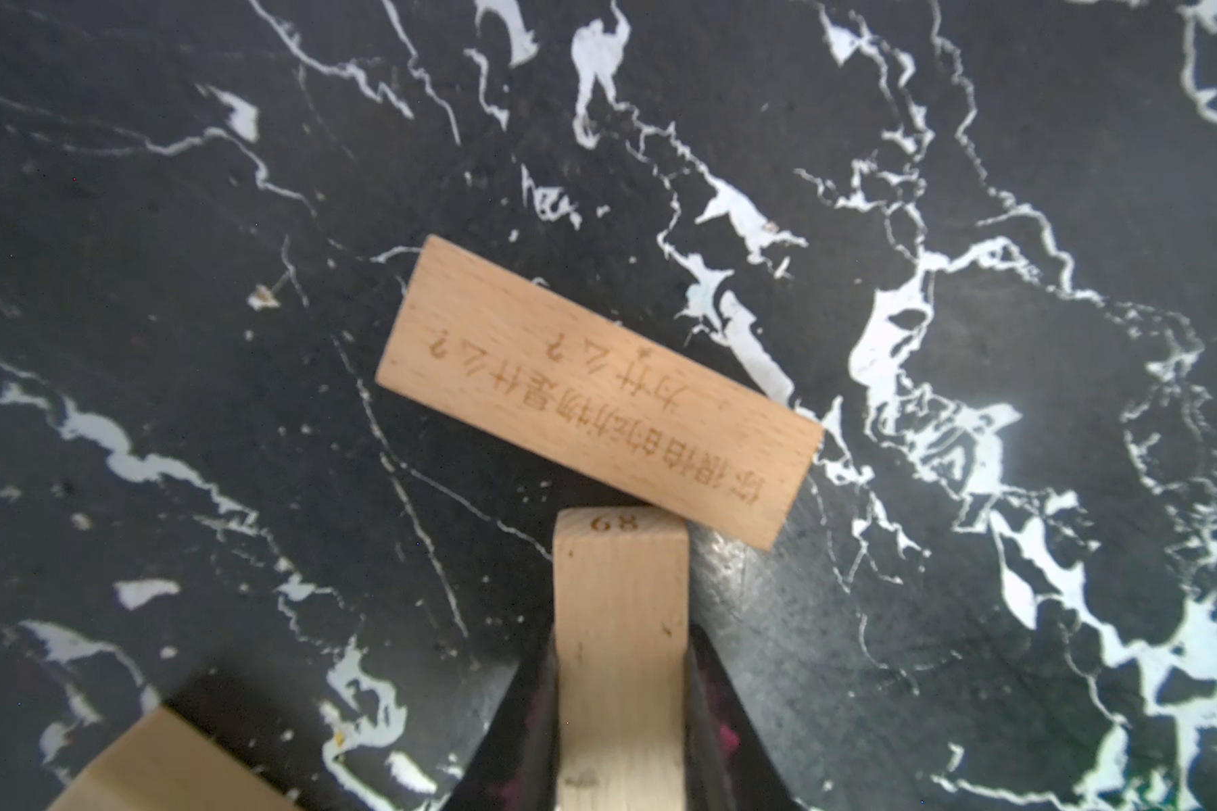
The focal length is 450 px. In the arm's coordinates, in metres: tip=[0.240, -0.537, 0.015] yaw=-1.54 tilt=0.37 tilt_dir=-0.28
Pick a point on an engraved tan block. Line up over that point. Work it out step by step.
Engraved tan block: pixel (599, 394)
Going straight down, the gripper lands at: (631, 654)
Error right in the image ≈ -0.006 m
Error up in the image ≈ 0.052 m
Image right, in the arm's axes = (cos(yaw), sin(yaw)) = (cos(-1.54), sin(-1.54)) = (0.031, -1.000)
Image up, in the arm's axes = (-sin(yaw), cos(yaw)) = (1.000, 0.031)
Move = error right × image right + error up × image up = -0.006 × (0.031, -1.000) + 0.052 × (1.000, 0.031) = (0.052, 0.008) m
New position = tip + move = (0.240, -0.537) + (0.052, 0.008) = (0.292, -0.529) m
Distance to move = √(0.052² + 0.008²) = 0.053 m
Lined up already (within 0.02 m)? 0.053 ≥ 0.02, so no
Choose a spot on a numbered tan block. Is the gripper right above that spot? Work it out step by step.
Numbered tan block: pixel (619, 591)
Going straight down, the gripper lands at: (631, 654)
Error right in the image ≈ -0.003 m
Error up in the image ≈ 0.020 m
Image right, in the arm's axes = (cos(yaw), sin(yaw)) = (cos(-1.54), sin(-1.54)) = (0.031, -1.000)
Image up, in the arm's axes = (-sin(yaw), cos(yaw)) = (1.000, 0.031)
Move = error right × image right + error up × image up = -0.003 × (0.031, -1.000) + 0.020 × (1.000, 0.031) = (0.020, 0.004) m
New position = tip + move = (0.240, -0.537) + (0.020, 0.004) = (0.260, -0.533) m
Distance to move = √(0.020² + 0.004²) = 0.02040 m
Lined up (within 0.02 m)? 0.02040 ≥ 0.02, so no
